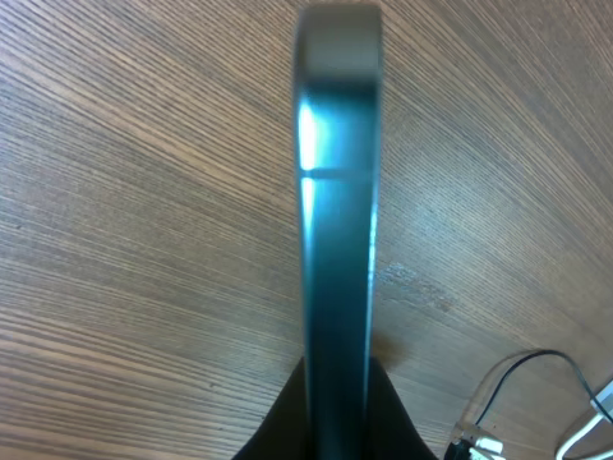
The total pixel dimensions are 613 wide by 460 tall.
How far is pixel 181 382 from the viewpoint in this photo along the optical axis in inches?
12.05

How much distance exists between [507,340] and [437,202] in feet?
0.65

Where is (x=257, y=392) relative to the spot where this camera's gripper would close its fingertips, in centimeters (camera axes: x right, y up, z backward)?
(-4.5, -9.6, -23.7)

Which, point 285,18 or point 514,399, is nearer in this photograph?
point 285,18

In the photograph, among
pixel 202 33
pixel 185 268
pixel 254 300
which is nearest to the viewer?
pixel 202 33

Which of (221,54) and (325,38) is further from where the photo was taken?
(221,54)

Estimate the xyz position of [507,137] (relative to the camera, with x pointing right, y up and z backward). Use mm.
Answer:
(141, 65, -279)

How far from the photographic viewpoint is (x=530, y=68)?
25.8cm

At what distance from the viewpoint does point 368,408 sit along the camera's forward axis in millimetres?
66

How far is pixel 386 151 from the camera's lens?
0.26 m

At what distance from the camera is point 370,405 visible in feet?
0.22

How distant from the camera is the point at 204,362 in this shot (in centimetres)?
30.2

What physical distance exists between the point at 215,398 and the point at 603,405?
0.50 metres

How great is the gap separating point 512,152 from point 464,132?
1.91 inches

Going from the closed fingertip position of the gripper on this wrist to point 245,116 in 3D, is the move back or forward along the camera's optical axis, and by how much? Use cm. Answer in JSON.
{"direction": "forward", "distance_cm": 13.4}

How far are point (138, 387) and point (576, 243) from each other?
0.38 metres

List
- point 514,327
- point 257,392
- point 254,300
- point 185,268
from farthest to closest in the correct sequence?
1. point 514,327
2. point 257,392
3. point 254,300
4. point 185,268

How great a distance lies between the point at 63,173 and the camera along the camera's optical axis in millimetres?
219

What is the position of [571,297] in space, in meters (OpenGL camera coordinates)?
(0.264, -0.067, -0.389)

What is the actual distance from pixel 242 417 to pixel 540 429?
0.41 meters

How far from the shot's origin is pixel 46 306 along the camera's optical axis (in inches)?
9.88

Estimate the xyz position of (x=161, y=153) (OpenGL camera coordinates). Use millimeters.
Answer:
(-77, 40, -227)

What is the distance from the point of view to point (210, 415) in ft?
1.08

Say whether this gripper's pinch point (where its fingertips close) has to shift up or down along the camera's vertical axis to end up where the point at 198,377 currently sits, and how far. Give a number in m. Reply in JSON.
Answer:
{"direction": "down", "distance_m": 0.074}

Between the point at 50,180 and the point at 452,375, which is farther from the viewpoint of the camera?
the point at 452,375

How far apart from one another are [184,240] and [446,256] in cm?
19.3

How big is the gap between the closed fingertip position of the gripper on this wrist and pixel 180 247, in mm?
181
